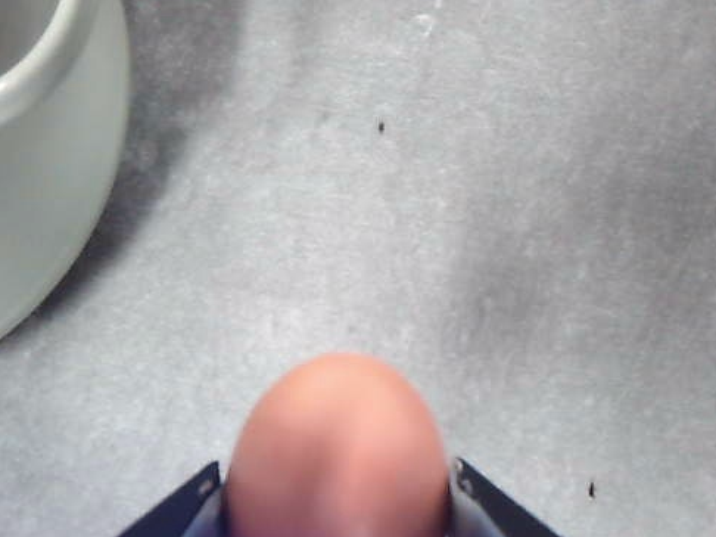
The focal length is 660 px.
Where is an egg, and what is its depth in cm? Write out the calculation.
Location: (336, 496)
Endpoints: (226, 504), (448, 504)
Apparent size = 448 - 226 = 222 px
True size: about 3.9 cm
Distance = focal length * true size / apparent size = 660 * 3.9 / 222 = 11.6 cm
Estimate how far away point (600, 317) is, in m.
0.262
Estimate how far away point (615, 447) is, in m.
0.258
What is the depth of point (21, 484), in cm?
28.2
